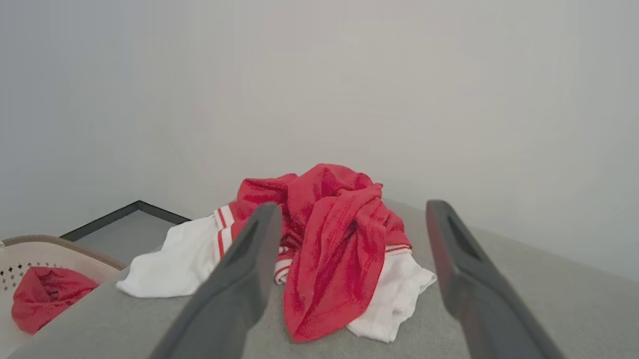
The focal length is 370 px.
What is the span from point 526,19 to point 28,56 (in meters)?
0.908

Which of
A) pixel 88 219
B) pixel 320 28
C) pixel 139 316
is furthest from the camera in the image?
pixel 88 219

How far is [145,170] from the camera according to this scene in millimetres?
1036

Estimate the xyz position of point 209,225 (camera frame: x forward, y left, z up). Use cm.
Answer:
(42.0, 11.9, -5.0)

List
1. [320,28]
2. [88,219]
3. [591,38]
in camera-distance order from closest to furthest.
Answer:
[591,38], [320,28], [88,219]

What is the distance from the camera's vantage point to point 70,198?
914mm

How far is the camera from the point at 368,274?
327 millimetres

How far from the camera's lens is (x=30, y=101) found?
2.461 ft

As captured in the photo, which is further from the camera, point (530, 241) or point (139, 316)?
point (530, 241)

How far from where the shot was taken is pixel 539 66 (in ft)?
1.903

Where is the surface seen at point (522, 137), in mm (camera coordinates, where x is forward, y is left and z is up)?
(642, -376, 76)

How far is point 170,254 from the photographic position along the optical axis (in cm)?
38.9

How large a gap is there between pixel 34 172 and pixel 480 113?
90.8cm

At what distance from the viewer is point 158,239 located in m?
1.017

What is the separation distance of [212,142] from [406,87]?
48.6 cm

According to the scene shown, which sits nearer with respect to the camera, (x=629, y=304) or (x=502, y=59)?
(x=629, y=304)

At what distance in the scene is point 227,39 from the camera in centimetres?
77.5

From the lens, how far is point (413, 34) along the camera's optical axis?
631 millimetres

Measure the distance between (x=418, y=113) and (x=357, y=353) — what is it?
498mm

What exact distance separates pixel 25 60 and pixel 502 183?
3.094ft

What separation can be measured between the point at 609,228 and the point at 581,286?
0.358 metres

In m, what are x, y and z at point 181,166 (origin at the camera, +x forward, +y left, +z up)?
(0.976, 0.348, 0.034)

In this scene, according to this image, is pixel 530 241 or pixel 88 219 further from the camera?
pixel 88 219
